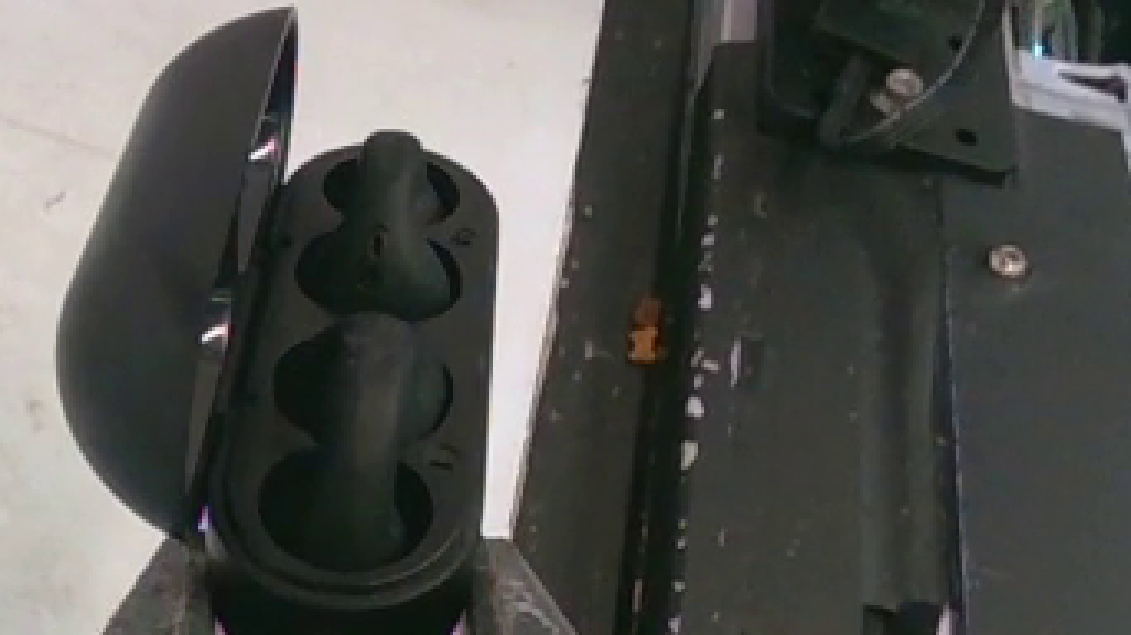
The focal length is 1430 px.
distance from camera to the lid at (150,315) - 11.8 cm
the lid at (150,315) est. width - 1.4 cm
